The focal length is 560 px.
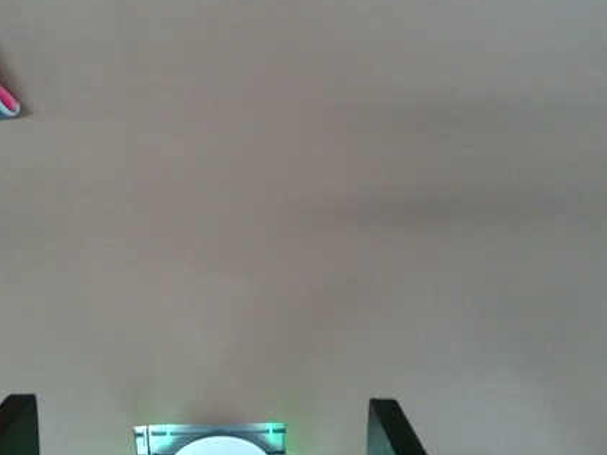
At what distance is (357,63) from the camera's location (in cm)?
55.4

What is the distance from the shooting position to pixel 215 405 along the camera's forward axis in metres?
0.711

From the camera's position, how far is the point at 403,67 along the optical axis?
1.844 feet

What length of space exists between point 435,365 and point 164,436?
358 millimetres

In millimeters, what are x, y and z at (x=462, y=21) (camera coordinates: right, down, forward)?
(153, -200, 551)

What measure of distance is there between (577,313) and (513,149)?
0.789 ft

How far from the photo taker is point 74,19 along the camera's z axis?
0.500 metres

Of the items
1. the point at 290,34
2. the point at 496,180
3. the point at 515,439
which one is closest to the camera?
the point at 290,34

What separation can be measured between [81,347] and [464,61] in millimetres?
530

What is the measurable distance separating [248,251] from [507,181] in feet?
0.961

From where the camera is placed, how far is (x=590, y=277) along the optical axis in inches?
27.55

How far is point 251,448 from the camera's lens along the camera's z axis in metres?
0.732

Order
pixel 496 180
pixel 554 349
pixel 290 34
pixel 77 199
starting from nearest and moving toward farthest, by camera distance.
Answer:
pixel 290 34 < pixel 77 199 < pixel 496 180 < pixel 554 349

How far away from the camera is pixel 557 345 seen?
29.05 inches

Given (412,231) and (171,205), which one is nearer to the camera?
(171,205)

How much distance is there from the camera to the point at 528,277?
68.9 centimetres

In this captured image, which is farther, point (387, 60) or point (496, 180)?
point (496, 180)

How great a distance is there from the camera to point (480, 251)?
0.665m

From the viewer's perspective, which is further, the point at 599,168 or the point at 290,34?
the point at 599,168

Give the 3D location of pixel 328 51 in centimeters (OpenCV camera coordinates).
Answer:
(2.3, -17.2, 54.5)

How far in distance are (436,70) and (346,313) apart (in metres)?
0.292

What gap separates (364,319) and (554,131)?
0.293 m

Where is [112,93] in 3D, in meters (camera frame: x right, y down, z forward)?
(-0.189, -0.133, 0.533)
